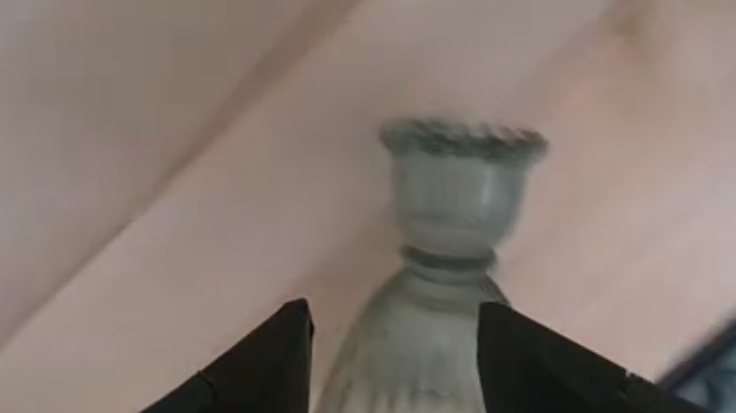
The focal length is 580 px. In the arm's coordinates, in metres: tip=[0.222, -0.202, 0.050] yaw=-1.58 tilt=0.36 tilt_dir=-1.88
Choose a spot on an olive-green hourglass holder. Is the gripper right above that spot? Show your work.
Olive-green hourglass holder: at (430, 349)
Spot straight below the gripper: (315, 220)
Error right in the picture ≈ 0.013 m
Error up in the picture ≈ -0.016 m
Picture right, in the arm's axes = (cos(yaw), sin(yaw)) = (cos(-1.58), sin(-1.58)) = (-0.009, -1.000)
Picture up, in the arm's axes = (-sin(yaw), cos(yaw)) = (1.000, -0.009)
Move = error right × picture right + error up × picture up = 0.013 × (-0.009, -1.000) + (-0.016) × (1.000, -0.009) = (-0.016, -0.013) m
Target = tip + move = (0.222, -0.202) + (-0.016, -0.013) = (0.206, -0.215) m
Distance to move = √((-0.016)² + (-0.013)²) = 0.021 m
Lined up (within 0.02 m)? 0.021 ≥ 0.02, so no
